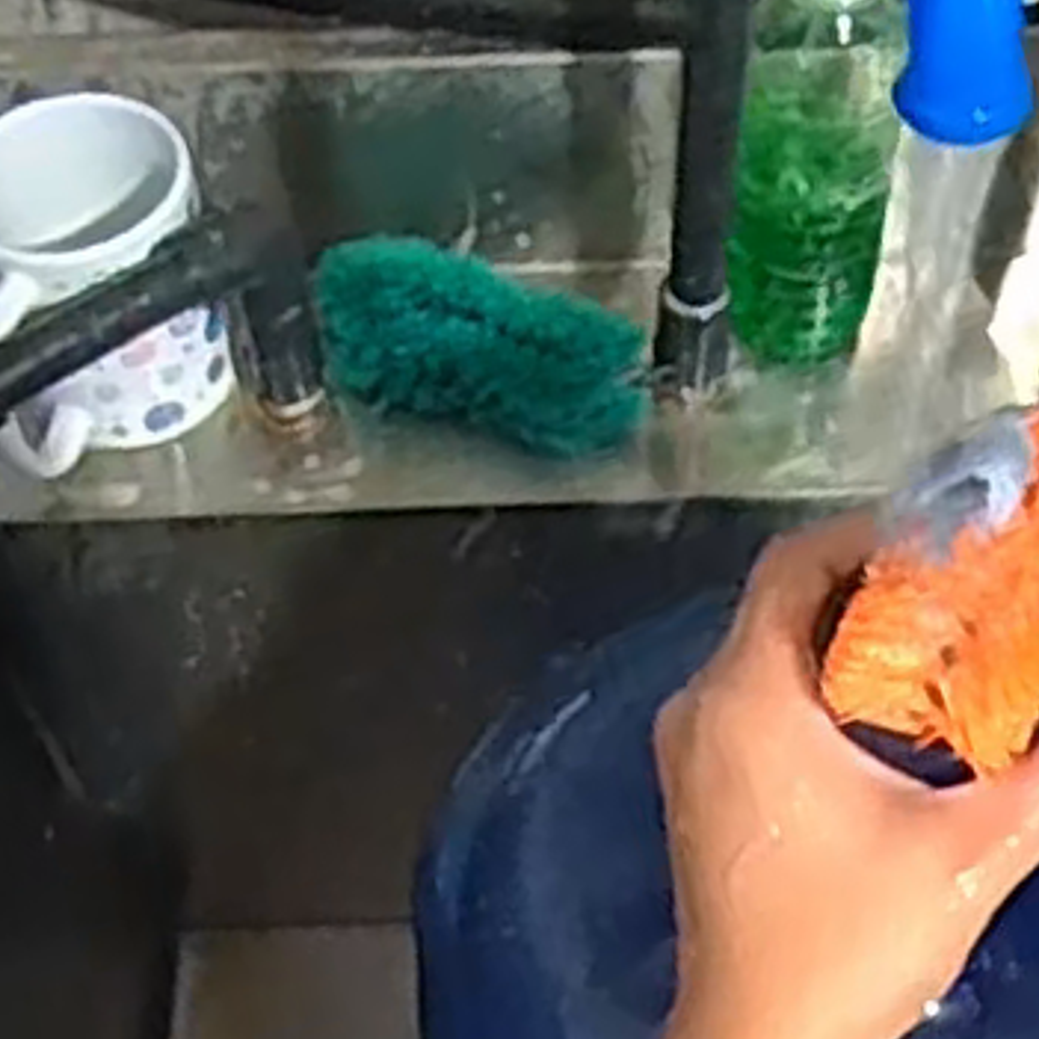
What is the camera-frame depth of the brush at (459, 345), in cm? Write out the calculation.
Edge pixels: (314, 301), (646, 392)
True span parallel to the image plane ≈ 12.8 cm
Span in pixels = √((646 − 314)² + (392 − 301)²) = 344 px
Focal length ≈ 1800 px
Depth = focal length × true span ÷ span in pixels = 1800 × 12.8 ÷ 344 = 67.0 cm
